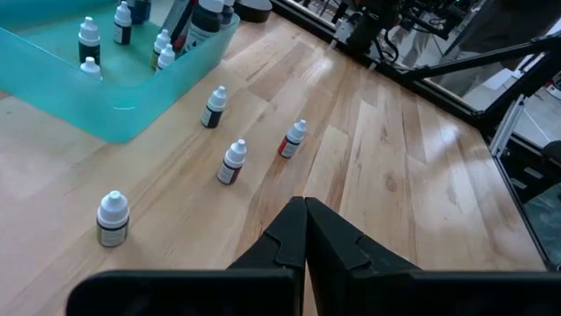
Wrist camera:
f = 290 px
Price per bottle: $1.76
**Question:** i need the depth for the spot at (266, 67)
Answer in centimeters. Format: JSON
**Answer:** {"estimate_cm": 48.8}

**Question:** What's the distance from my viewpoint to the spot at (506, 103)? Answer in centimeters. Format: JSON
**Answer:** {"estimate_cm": 67.7}

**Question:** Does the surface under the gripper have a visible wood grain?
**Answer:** Yes, the surface has a visible wood grain.

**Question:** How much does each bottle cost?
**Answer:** Each bottle costs $1.76.

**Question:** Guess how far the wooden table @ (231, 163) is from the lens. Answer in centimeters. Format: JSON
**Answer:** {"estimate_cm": 26.5}

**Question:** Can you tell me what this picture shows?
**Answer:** A black gripper reaches over a wooden surface where small white-capped bottles stand near a teal bin holding more bottles.

